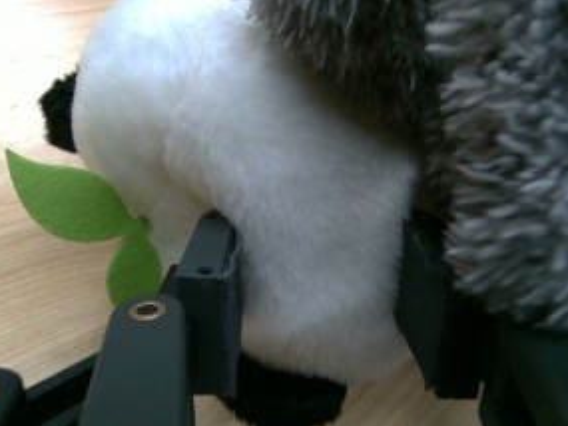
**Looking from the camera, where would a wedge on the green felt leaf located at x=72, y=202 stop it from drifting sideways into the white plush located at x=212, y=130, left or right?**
right

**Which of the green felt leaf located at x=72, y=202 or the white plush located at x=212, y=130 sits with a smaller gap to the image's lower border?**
the green felt leaf

